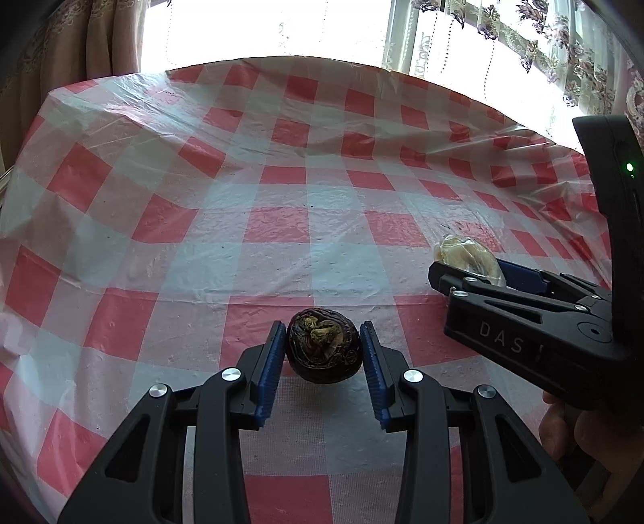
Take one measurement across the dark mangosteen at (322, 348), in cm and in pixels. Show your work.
Physical span ≈ 3.7 cm
Edges: (318, 307), (327, 384)
Span in pixels = √((327 - 318)² + (384 - 307)²) = 78 px
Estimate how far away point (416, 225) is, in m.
0.245
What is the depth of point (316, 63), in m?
0.343
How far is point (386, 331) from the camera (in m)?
0.152
